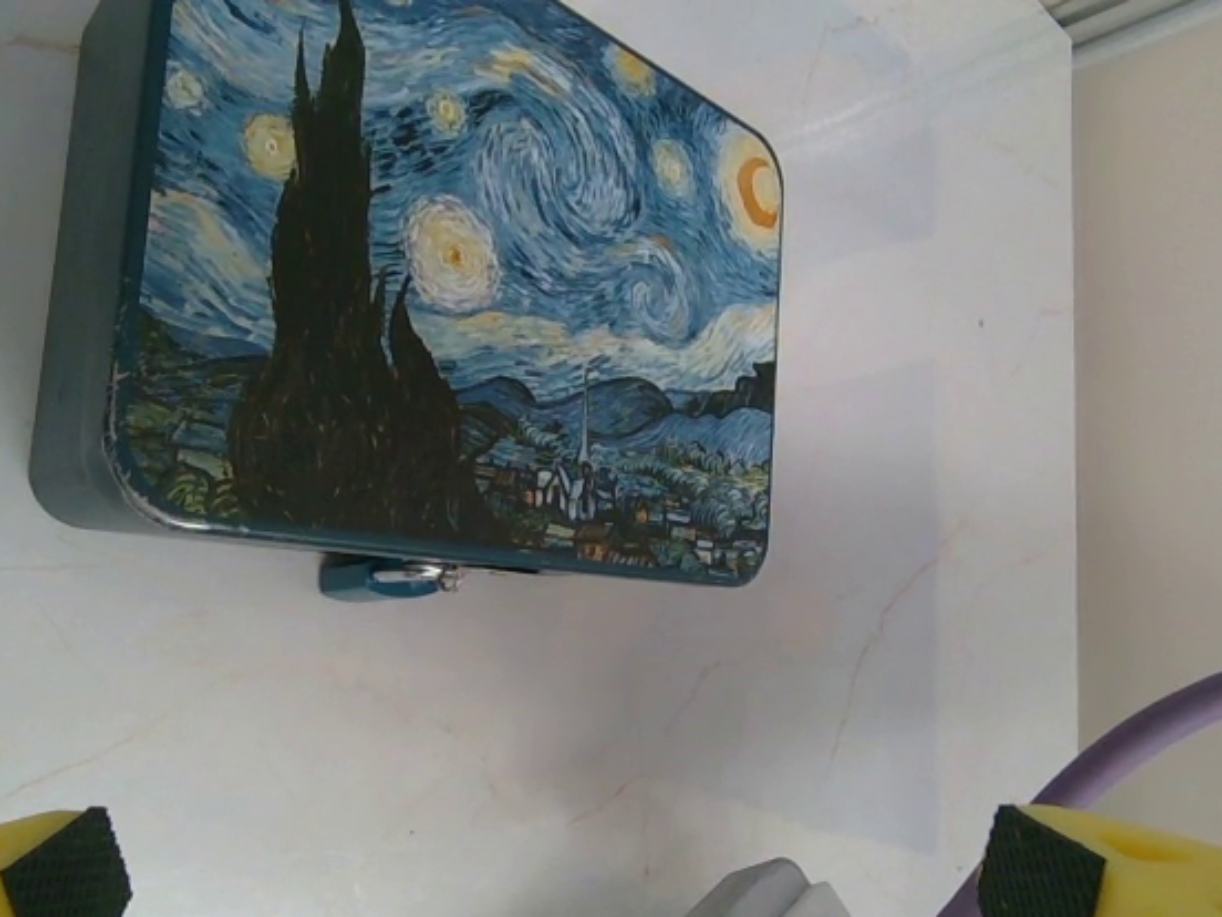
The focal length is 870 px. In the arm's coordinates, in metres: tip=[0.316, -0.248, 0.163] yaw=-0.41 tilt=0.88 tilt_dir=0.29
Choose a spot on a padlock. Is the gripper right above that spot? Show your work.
Padlock: at (386, 579)
Spot straight below the gripper: (122, 715)
Offset right in the image ≈ 0.053 m
Offset up in the image ≈ 0.032 m
Image right, in the arm's axes = (cos(yaw), sin(yaw)) = (cos(-0.41), sin(-0.41)) = (0.917, -0.399)
Image up, in the arm's axes = (-sin(yaw), cos(yaw)) = (0.399, 0.917)
Move = offset right × image right + offset up × image up = 0.053 × (0.917, -0.399) + 0.032 × (0.399, 0.917) = (0.061, 0.008) m
Target = tip + move = (0.316, -0.248) + (0.061, 0.008) = (0.377, -0.240) m
Distance to move = √(0.061² + 0.008²) = 0.062 m
Lined up (within 0.02 m)? 0.062 ≥ 0.02, so no
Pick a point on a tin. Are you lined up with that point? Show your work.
Tin: at (463, 286)
Spot straight below the gripper: (122, 715)
Offset right in the image ≈ 0.041 m
Offset up in the image ≈ 0.091 m
Image right, in the arm's axes = (cos(yaw), sin(yaw)) = (cos(-0.41), sin(-0.41)) = (0.917, -0.399)
Image up, in the arm's axes = (-sin(yaw), cos(yaw)) = (0.399, 0.917)
Move = offset right × image right + offset up × image up = 0.041 × (0.917, -0.399) + 0.091 × (0.399, 0.917) = (0.074, 0.067) m
Target = tip + move = (0.316, -0.248) + (0.074, 0.067) = (0.390, -0.181) m
Distance to move = √(0.074² + 0.067²) = 0.100 m
Lined up (within 0.02 m)? 0.100 ≥ 0.02, so no
